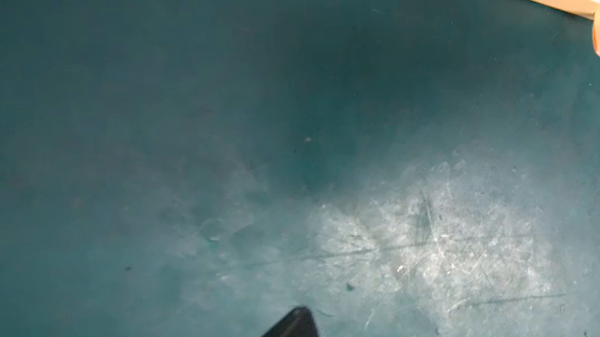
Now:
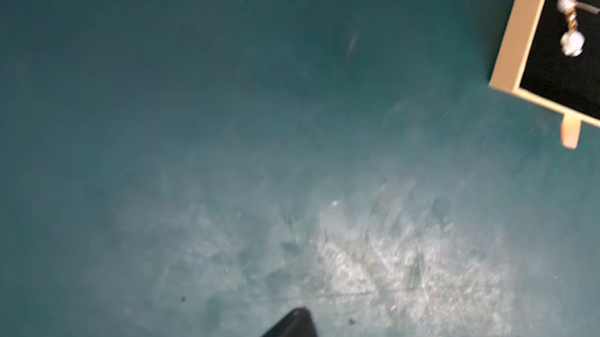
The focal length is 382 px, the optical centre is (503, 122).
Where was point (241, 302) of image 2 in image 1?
[204, 270]
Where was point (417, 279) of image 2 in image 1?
[427, 232]
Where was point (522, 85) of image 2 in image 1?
out of view
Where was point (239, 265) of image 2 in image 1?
[194, 223]
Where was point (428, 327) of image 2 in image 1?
[447, 290]
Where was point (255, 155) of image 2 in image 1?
[194, 80]
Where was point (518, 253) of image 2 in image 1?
[552, 193]
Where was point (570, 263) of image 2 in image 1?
out of view
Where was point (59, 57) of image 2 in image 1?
out of view
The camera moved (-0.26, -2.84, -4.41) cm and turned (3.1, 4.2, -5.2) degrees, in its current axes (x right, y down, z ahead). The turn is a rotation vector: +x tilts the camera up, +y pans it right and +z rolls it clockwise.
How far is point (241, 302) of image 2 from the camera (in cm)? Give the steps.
Same point in image 1: (204, 270)
Lens distortion: small, but non-square pixels can throw off triangulation
Depth ≈ 16.4 cm
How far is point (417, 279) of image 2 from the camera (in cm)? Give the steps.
Same point in image 1: (427, 232)
Lens distortion: small, but non-square pixels can throw off triangulation
Depth ≈ 19.3 cm
